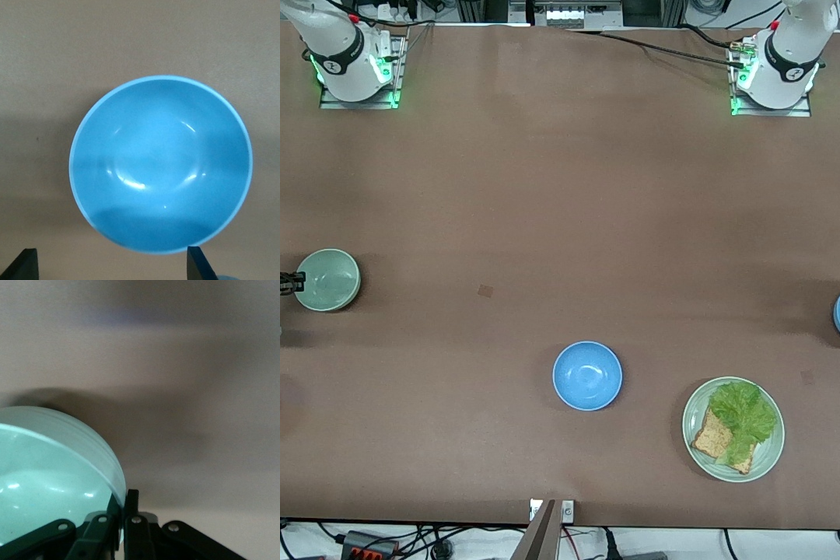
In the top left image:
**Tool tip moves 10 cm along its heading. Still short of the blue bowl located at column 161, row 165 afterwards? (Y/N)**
N

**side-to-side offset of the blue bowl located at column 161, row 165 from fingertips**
I'd say 40 mm right.

